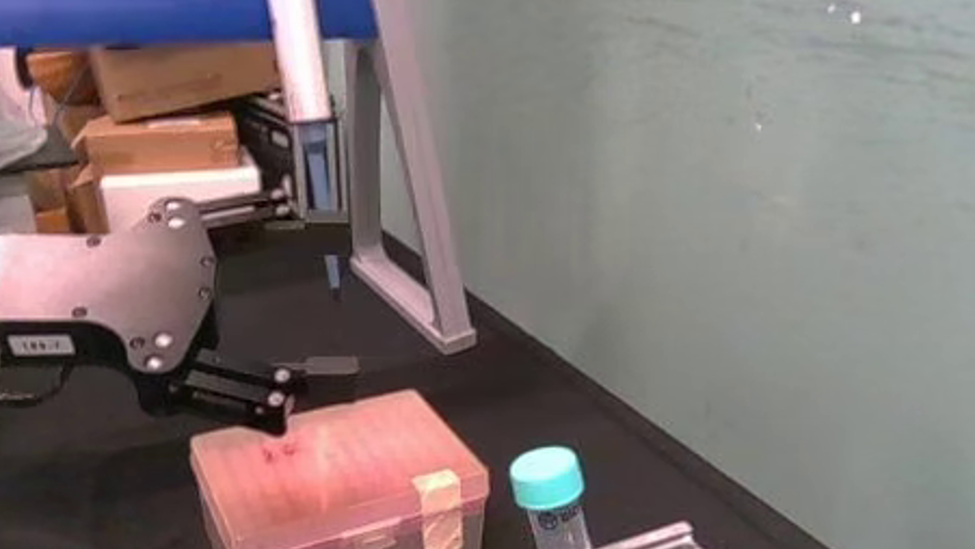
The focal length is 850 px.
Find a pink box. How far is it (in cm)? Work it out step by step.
Position in the image: (325, 517)
Opposite edges: (212, 540), (476, 458)
Size in pixels = sqrt((476 - 212)^2 + (540 - 458)^2) = 276 px
Physical size ≈ 11.9 cm
Depth = focal length * physical size / size in pixels = 850 * 11.9 / 276 = 36.6 cm
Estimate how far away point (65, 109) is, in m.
2.014
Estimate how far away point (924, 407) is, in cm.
75.9
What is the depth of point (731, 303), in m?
0.935
